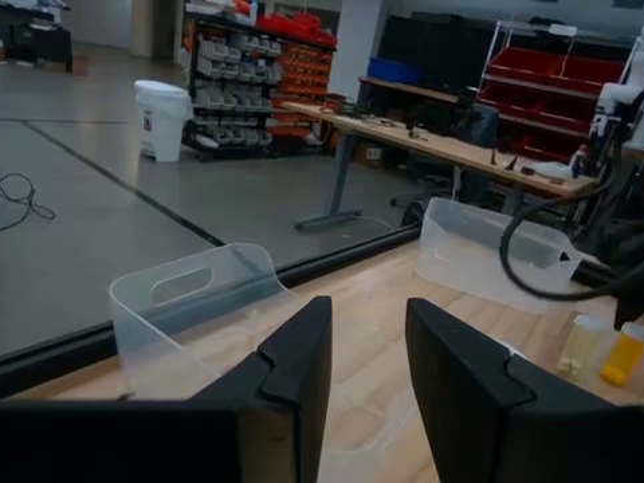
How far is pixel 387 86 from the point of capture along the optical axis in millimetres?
3882

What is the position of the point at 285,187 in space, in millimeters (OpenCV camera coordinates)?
(-298, -440, 3543)

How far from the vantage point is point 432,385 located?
0.270 feet

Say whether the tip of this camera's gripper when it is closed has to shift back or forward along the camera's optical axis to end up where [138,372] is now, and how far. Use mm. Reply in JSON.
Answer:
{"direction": "forward", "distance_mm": 175}

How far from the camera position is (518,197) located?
2.167 meters

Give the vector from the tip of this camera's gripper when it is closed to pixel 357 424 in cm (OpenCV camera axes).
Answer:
(1.3, 11.5, 20.8)

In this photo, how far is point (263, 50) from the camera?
12.365 ft

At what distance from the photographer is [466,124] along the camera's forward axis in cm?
287.3

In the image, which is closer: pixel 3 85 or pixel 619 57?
pixel 619 57

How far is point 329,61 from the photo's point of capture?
175.20 inches

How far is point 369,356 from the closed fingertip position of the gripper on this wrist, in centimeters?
30.1

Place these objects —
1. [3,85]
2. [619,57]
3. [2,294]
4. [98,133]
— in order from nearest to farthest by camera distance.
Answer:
1. [2,294]
2. [619,57]
3. [98,133]
4. [3,85]

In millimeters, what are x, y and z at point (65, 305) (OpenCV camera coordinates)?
(-992, 246, 1691)

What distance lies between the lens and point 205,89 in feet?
11.861

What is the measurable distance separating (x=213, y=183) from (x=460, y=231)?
9.503ft

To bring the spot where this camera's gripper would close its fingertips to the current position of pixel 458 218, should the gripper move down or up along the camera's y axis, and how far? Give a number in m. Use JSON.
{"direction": "up", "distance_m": 0.055}

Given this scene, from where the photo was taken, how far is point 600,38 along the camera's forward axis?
3240mm

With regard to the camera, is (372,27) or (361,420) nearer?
(361,420)

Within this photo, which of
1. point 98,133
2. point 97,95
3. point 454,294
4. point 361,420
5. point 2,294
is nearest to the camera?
point 361,420

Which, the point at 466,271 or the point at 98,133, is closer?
the point at 466,271

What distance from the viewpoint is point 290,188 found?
352.8cm

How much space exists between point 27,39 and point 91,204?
308.3 cm

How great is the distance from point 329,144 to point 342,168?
86.79 inches

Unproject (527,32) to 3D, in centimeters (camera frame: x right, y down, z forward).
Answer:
(168.6, -170.9, 349.6)

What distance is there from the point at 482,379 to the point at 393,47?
184.38 inches

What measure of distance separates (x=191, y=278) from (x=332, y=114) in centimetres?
232.0

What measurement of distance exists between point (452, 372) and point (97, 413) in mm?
56
